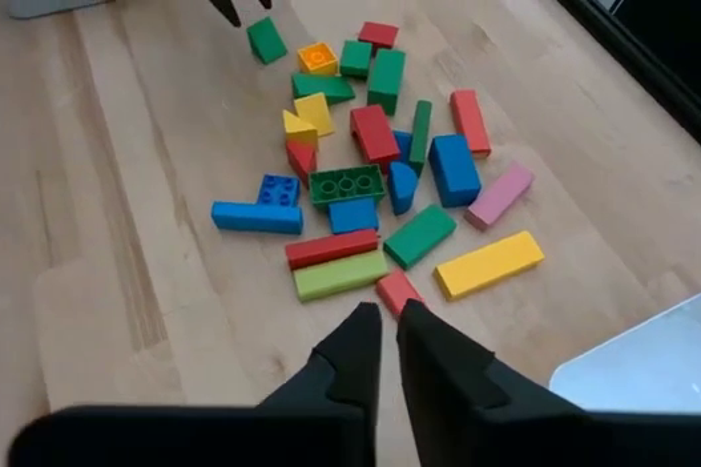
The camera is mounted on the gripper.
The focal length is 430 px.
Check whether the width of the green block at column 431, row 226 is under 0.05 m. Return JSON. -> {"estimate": true}
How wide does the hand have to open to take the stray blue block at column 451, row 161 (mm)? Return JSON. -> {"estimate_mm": 36}
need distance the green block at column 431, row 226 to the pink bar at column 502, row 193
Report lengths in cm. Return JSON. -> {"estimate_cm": 7.5}
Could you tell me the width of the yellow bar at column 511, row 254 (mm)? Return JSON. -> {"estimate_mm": 29}
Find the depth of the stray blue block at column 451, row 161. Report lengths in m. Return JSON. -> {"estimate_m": 0.383}
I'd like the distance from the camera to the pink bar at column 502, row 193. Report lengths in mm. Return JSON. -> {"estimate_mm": 387}
